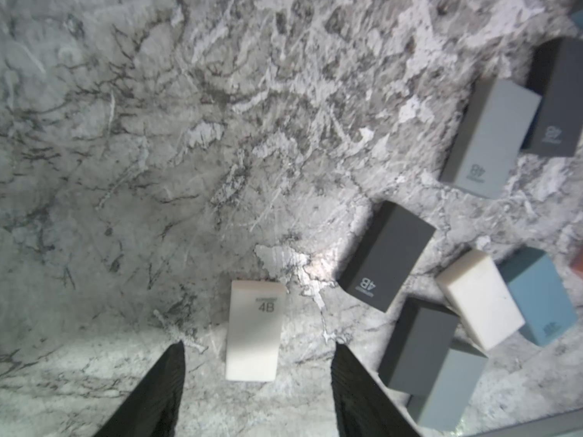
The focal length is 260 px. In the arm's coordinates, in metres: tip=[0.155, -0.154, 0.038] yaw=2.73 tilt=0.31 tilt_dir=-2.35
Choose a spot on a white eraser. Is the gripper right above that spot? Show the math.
White eraser: at (253, 331)
Spot straight below the gripper: (248, 320)
Offset right in the image ≈ 0.002 m
Offset up in the image ≈ -0.005 m
Image right, in the arm's axes = (cos(yaw), sin(yaw)) = (cos(2.73), sin(2.73)) = (-0.916, 0.400)
Image up, in the arm's axes = (-sin(yaw), cos(yaw)) = (-0.400, -0.916)
Move = offset right × image right + offset up × image up = 0.002 × (-0.916, 0.400) + (-0.005) × (-0.400, -0.916) = (0.000, 0.005) m
New position = tip + move = (0.155, -0.154) + (0.000, 0.005) = (0.155, -0.149) m
Distance to move = √(0.000² + 0.005²) = 0.005 m
Lined up (within 0.02 m)? 0.005 < 0.02, so yes
